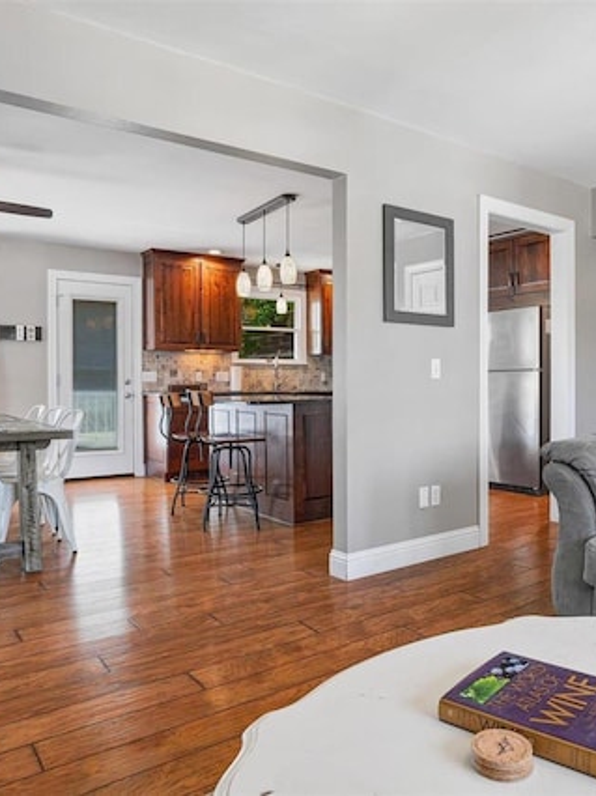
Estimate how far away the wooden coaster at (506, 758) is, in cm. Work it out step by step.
Endpoints: (471, 755), (533, 755)
Real size ≈ 8.4 cm
Apparent size = 533 - 471 = 62 px
Focal length ≈ 640 px
Distance = focal length · real size / apparent size = 640 · 8.4 / 62 = 86.7 cm
